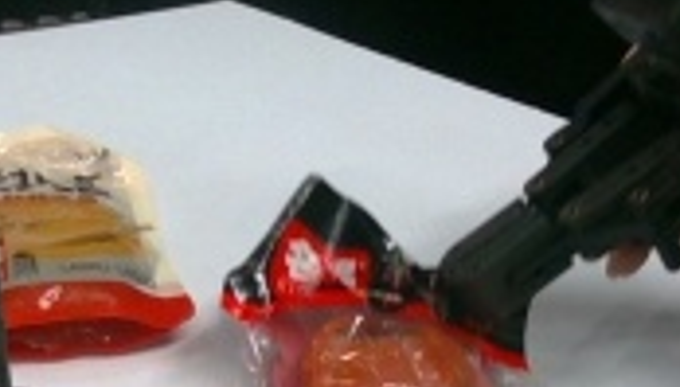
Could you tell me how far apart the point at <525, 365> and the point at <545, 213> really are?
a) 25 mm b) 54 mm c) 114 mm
b
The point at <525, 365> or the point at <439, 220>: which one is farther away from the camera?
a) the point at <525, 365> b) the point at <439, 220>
b
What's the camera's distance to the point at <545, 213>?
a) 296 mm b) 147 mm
a
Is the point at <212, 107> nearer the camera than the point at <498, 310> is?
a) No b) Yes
a
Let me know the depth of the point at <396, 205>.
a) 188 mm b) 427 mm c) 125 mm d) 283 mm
b
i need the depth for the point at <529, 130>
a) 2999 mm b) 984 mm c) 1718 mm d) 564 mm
d
